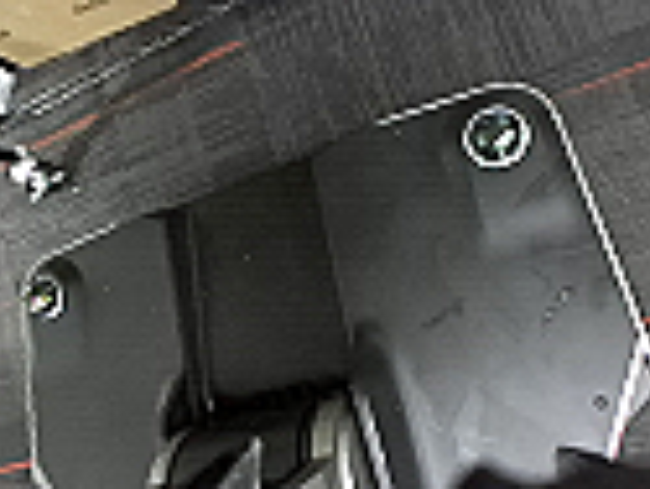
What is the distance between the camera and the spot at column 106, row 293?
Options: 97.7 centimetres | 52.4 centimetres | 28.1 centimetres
52.4 centimetres
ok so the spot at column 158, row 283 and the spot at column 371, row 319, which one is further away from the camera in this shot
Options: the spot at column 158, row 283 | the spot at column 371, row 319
the spot at column 158, row 283
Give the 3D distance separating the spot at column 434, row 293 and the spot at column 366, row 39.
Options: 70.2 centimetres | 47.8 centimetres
47.8 centimetres
